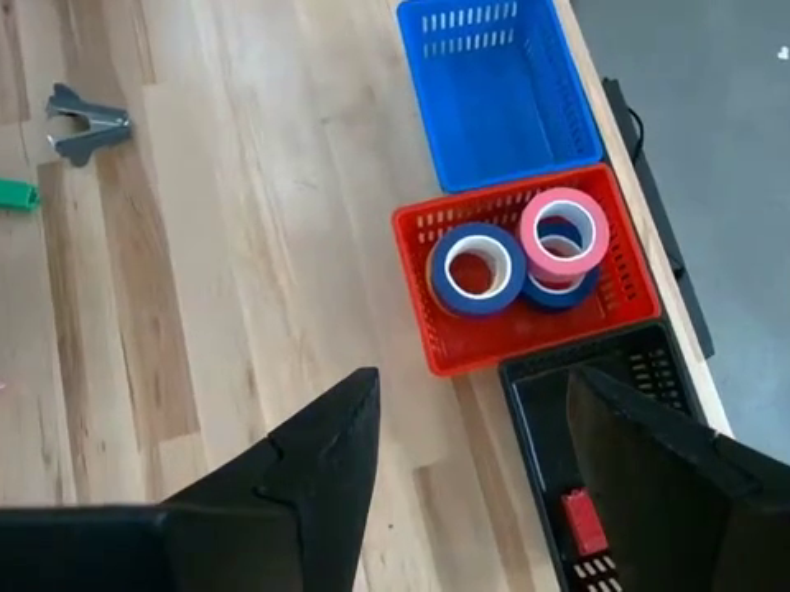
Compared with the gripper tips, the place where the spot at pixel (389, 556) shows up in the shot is lower.
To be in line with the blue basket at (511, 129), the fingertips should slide 2.1 inches right.
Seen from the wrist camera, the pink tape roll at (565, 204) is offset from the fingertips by 3.2 inches right.
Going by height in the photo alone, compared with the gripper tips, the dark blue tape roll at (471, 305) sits higher.
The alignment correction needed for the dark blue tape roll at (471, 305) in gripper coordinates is 0.6 inches right and 2.8 inches down.
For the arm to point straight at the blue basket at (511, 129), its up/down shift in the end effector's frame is 1.3 inches up.
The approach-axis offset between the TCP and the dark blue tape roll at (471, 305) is 8.8 inches.
